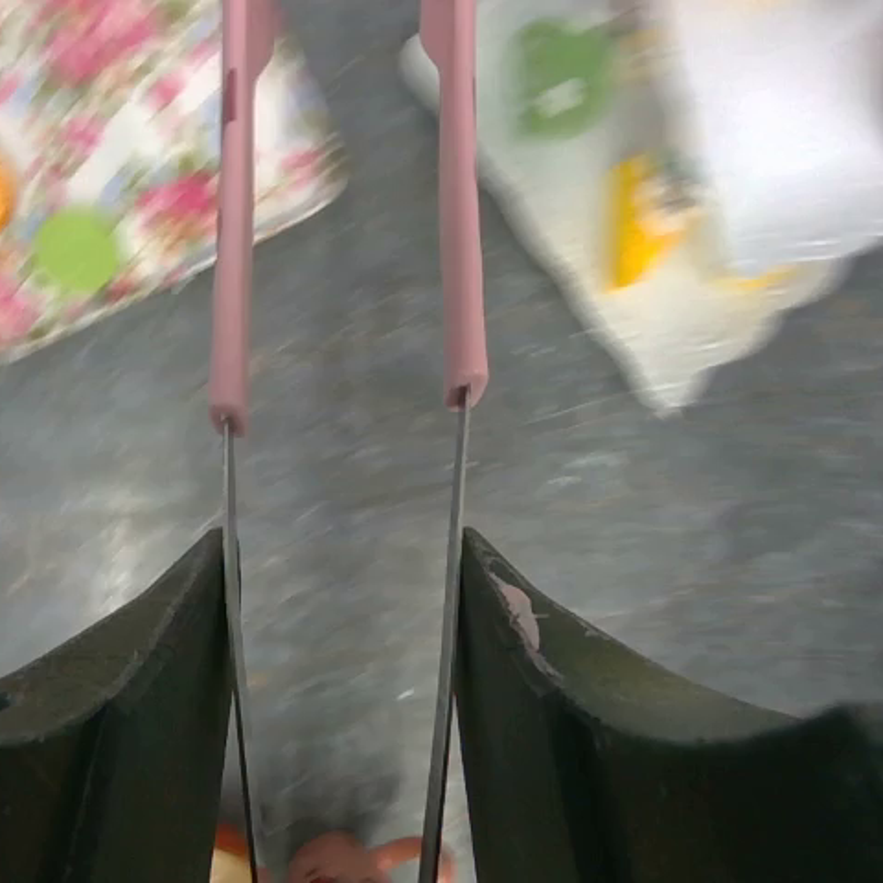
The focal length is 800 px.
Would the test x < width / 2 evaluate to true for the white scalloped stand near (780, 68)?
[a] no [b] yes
[a]
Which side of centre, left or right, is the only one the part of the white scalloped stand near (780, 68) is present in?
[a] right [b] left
[a]
